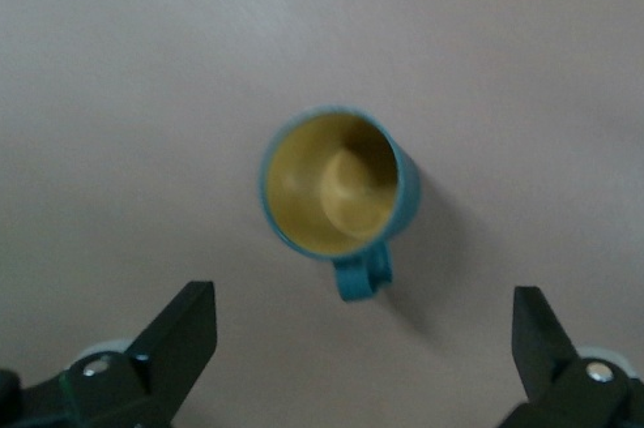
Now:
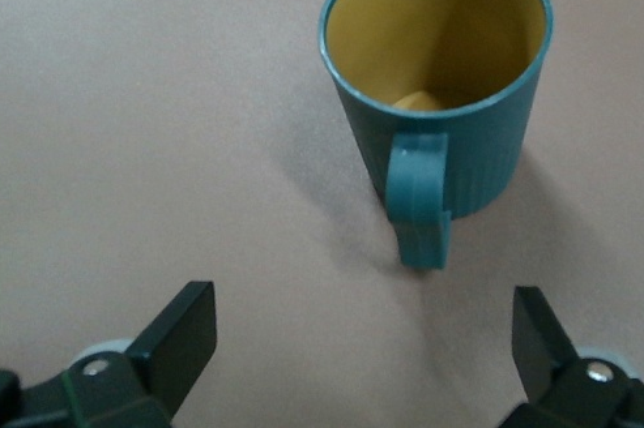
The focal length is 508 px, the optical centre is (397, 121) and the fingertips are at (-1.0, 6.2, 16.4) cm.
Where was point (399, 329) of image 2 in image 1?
[376, 315]
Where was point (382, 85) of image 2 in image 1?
[313, 166]
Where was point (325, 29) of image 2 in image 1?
[264, 189]
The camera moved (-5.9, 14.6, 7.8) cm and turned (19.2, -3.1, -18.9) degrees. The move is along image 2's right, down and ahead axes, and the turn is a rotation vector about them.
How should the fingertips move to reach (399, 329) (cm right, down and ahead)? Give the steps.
Same point in image 1: (376, 315)
Lens distortion: small
Corrected for the turn = (376, 315) rotated by (-19.2, 3.1, 18.9) degrees = (295, 525)
Parallax in y = 525 - 329 = 196 px
Pixels from centre = 525 - 121 = 404 px
Depth = (focal length * move down - pixels from centre * move ahead) / parallax = (508 * 14.6 - 404 * 7.8) / 196 = (7416.8 - 3151.2) / 196 = 4265.6 / 196 = 21.8 cm
Right of the camera = (x - centre x) * depth / focal length = (399 - 397) * 21.8 / 508 = 0.1 cm
Down from the camera = (y - centre y) * depth / focal length = (329 - 121) * 21.8 / 508 = 8.9 cm
From the fingertips = (right, down, depth) - fingertips = (0.1, 8.9, 21.8) - (-1.0, 6.2, 16.4) = (1.1, 2.7, 5.4) cm
Is that point where the fingertips would close? no
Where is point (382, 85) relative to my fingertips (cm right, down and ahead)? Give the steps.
Same point in image 1: (313, 166)
Lens distortion: small
Corrected for the turn = (313, 166) rotated by (-19.2, 3.1, 18.9) degrees = (295, 317)
Parallax in y = 317 - 85 = 232 px
Pixels from centre = 317 - 121 = 196 px
Depth = (focal length * move down - pixels from centre * move ahead) / parallax = (508 * 14.6 - 196 * 7.8) / 232 = (7416.8 - 1528.8) / 232 = 5888 / 232 = 25.4 cm
Right of the camera = (x - centre x) * depth / focal length = (382 - 397) * 25.4 / 508 = -0.8 cm
Down from the camera = (y - centre y) * depth / focal length = (85 - 121) * 25.4 / 508 = -1.8 cm
From the fingertips = (right, down, depth) - fingertips = (-0.8, -1.8, 25.4) - (-1.0, 6.2, 16.4) = (0.2, -8.0, 9.0) cm
Is that point where the fingertips would close? no
